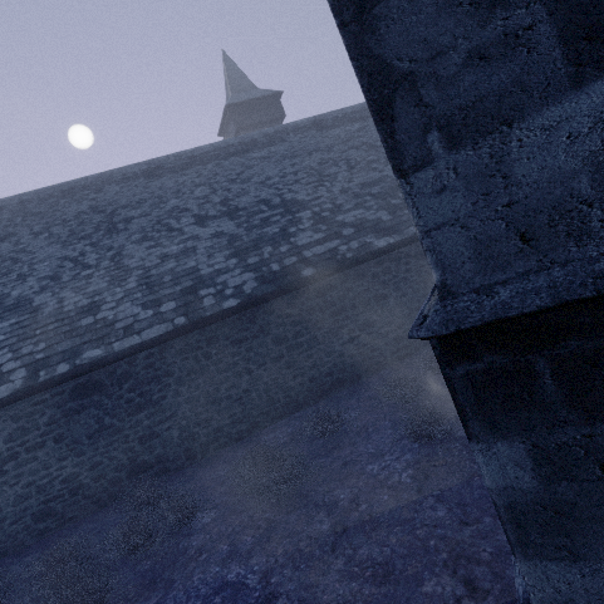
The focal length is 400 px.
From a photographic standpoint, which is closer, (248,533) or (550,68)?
(550,68)

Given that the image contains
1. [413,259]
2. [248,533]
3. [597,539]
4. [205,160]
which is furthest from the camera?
[205,160]

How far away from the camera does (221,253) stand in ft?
34.4

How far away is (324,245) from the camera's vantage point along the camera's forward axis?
34.3 ft

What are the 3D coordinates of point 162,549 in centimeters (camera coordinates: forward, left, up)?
(592, 205, -362)

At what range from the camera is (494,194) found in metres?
2.06

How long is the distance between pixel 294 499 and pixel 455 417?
2.69m

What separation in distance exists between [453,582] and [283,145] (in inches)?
594

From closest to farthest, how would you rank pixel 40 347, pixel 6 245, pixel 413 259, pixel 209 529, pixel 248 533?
pixel 248 533
pixel 209 529
pixel 40 347
pixel 413 259
pixel 6 245

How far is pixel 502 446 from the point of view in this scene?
2255 mm

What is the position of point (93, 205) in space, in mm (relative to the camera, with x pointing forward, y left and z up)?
(12998, 6853, 3186)

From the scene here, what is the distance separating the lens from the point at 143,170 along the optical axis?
14.7 meters

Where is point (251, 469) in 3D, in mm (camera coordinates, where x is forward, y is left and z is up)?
(6444, 807, -2658)

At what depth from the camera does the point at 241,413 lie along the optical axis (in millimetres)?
9161

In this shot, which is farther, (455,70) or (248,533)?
(248,533)

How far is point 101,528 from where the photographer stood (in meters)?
7.40

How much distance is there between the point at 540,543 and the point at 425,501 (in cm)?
269

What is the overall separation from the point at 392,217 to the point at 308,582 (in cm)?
902

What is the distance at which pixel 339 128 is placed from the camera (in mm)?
16503

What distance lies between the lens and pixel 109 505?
8285mm

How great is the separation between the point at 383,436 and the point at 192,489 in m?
3.37

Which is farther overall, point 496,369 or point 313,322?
point 313,322

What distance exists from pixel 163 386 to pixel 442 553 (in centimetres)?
645
